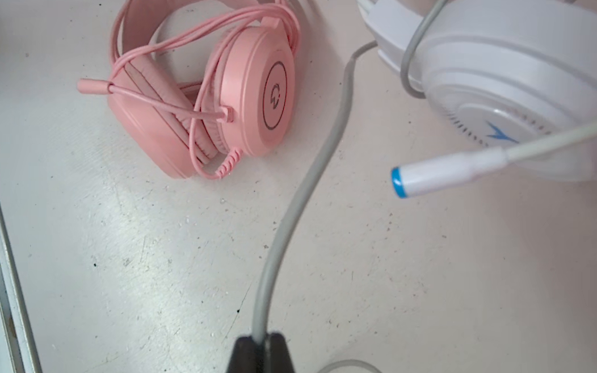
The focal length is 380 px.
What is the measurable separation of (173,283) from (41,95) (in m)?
0.245

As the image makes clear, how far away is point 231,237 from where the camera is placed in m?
0.341

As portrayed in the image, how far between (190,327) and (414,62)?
0.265m

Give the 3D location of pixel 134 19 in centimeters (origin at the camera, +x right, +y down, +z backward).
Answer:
(-16.5, -15.6, -35.0)

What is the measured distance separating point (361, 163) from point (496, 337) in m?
0.156

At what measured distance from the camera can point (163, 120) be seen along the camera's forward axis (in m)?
0.266

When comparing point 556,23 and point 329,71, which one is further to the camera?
point 329,71

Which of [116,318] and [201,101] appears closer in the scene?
[201,101]

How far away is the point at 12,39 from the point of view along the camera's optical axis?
39.9 cm

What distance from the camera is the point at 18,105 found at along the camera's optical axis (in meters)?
0.382

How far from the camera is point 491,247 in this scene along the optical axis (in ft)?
1.072

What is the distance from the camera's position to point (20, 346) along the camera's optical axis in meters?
0.337

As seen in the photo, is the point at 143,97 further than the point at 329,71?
No

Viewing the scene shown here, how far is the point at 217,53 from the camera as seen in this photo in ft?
0.876

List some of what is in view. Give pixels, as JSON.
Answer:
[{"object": "thin grey-white cable", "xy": [303, 201]}, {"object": "blue-tipped boom microphone", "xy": [434, 174]}]

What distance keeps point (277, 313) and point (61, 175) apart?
247 millimetres

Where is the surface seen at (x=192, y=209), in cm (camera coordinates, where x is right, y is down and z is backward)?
(-10.0, 1.8, -34.8)

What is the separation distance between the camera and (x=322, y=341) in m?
0.322
